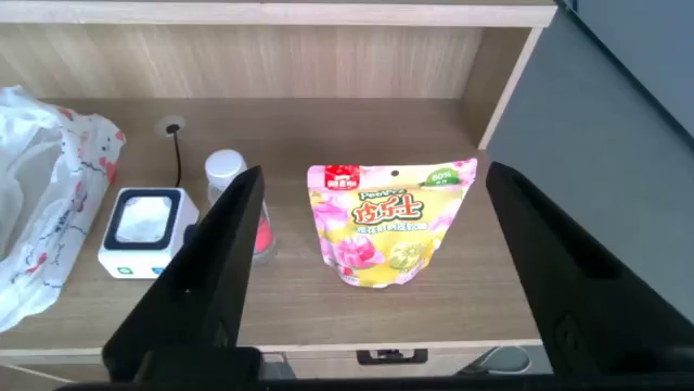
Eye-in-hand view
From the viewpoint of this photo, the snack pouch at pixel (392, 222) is 15 inches away.
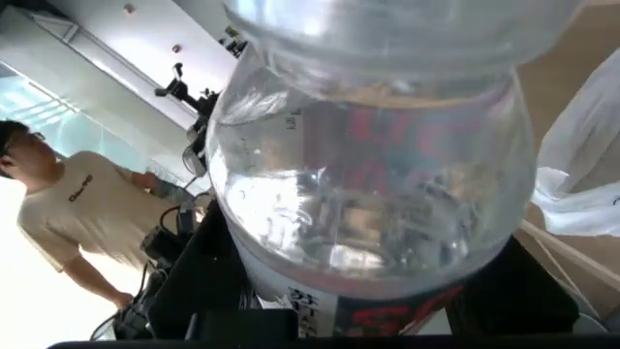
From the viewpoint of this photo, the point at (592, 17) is 27 inches away.
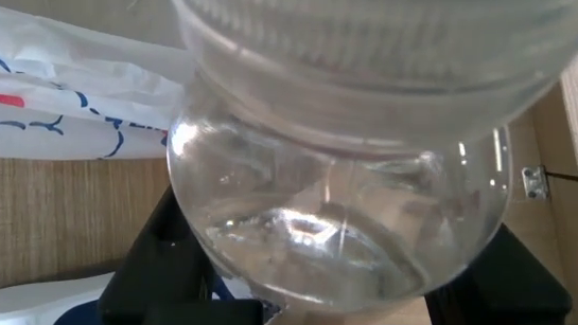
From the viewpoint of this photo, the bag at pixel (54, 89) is 5 inches away.
